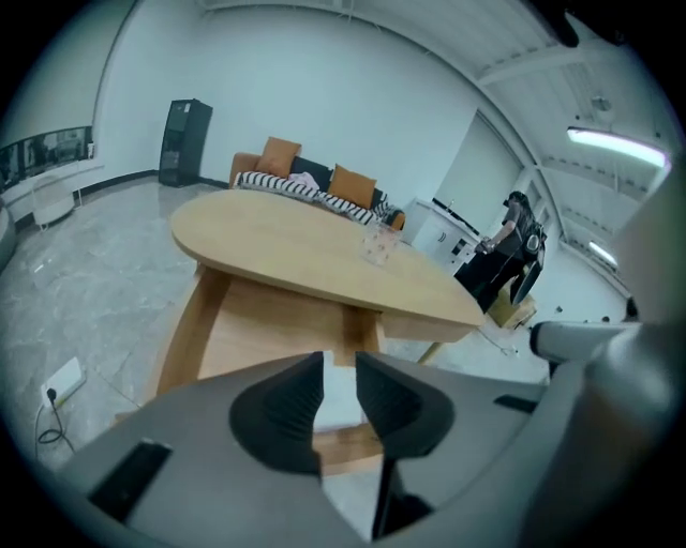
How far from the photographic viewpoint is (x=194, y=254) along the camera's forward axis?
18.5cm

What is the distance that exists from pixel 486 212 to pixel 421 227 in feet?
5.871

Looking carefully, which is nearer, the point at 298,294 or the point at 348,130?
the point at 298,294

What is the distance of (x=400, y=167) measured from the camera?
5.604 ft

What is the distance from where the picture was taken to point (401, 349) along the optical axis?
0.799m

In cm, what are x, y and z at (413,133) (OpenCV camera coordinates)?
(84.5, -168.5, 146.7)

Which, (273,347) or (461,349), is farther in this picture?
(461,349)

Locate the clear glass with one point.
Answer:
[377,245]

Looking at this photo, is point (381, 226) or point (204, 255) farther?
point (381, 226)

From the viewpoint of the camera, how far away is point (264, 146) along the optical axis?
148.4 cm

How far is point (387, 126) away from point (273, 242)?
210.3cm

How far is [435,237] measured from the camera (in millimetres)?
1743

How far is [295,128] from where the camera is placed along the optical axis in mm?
1414

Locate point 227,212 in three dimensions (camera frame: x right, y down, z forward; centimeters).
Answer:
(-26.1, -14.3, 31.3)

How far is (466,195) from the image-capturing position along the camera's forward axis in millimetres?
2022

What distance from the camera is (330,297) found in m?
0.244

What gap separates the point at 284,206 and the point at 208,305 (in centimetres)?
38.1

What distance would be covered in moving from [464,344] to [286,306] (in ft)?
4.661

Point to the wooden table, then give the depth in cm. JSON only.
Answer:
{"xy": [289, 241], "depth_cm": 31.4}
